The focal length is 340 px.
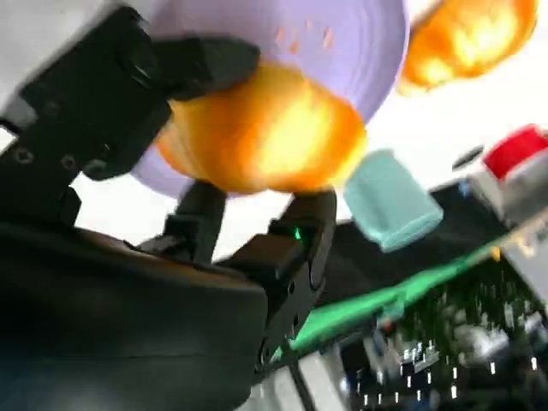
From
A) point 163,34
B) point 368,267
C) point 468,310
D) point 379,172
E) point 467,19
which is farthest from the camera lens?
point 468,310

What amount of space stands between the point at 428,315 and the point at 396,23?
427.1 cm

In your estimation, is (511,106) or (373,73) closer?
(373,73)

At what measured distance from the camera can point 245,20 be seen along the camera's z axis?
180 millimetres

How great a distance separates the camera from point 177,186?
253 millimetres

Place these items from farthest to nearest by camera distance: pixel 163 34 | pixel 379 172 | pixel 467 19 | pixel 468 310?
pixel 468 310, pixel 379 172, pixel 467 19, pixel 163 34

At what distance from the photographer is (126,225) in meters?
0.306

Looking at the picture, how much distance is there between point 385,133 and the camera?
0.358 metres

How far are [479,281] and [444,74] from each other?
12.961ft

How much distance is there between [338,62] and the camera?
0.232 metres

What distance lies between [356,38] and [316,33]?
0.030 metres

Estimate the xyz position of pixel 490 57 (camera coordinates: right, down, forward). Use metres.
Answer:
(0.152, -0.107, 0.234)

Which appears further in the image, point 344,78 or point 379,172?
point 379,172

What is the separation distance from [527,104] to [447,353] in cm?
397.9

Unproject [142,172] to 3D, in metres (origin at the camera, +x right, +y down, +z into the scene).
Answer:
(-0.088, -0.024, 0.223)

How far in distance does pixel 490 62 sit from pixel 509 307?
3.898 m

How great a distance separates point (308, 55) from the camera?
0.218 meters

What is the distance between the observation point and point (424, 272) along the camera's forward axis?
0.830 meters

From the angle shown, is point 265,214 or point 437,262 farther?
point 437,262

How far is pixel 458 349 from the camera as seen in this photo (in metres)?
3.615

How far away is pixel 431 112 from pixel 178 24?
294mm

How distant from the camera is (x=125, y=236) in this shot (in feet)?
1.059

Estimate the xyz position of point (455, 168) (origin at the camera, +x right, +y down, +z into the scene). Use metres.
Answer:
(0.305, -0.069, 0.563)
